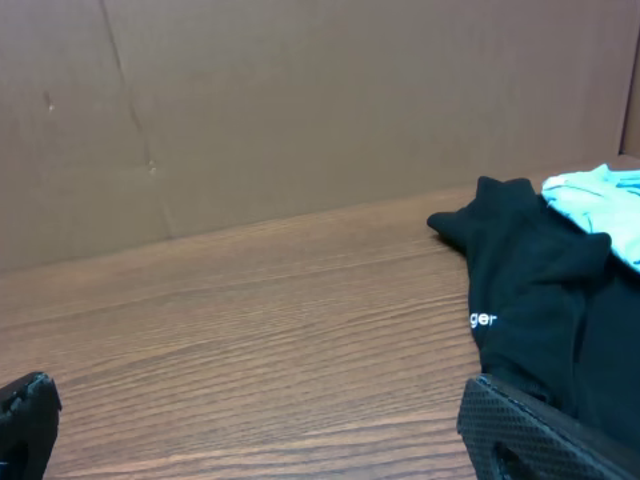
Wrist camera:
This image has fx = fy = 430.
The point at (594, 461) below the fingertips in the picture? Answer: Yes.
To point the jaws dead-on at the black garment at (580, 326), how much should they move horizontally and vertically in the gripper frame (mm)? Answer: Move the gripper 235 millimeters right and 118 millimeters down.
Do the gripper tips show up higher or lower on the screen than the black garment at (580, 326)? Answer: The gripper tips are lower in the shot.
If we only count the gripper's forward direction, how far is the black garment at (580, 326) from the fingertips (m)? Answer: Approximately 0.190 meters.
